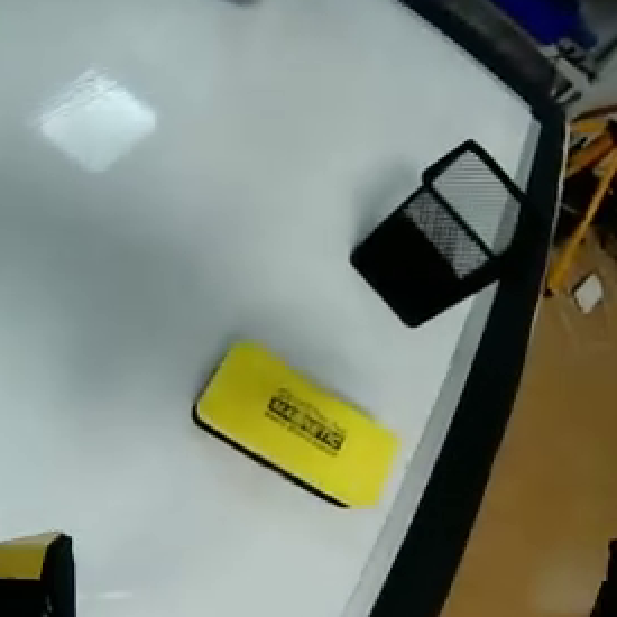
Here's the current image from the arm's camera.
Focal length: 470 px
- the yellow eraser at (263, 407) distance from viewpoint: 24.4 cm
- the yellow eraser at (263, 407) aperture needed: 4.9 cm
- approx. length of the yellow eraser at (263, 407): 11.1 cm
